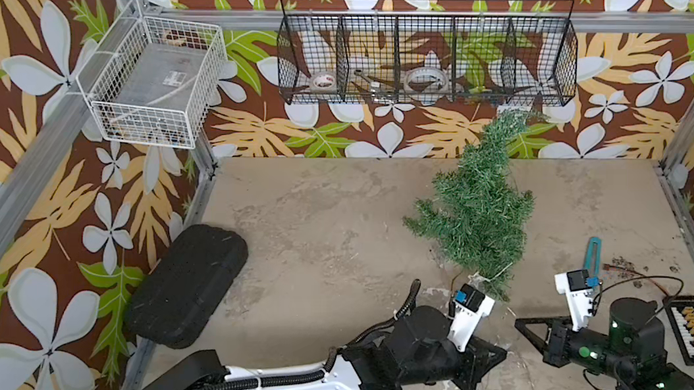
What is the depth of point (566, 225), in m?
1.119
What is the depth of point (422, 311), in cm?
64.3
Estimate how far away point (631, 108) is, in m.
1.148
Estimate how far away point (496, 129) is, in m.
0.728
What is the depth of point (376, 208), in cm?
115.2
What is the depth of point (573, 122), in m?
1.185
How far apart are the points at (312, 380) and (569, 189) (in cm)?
85.0
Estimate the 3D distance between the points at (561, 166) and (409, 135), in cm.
39.6
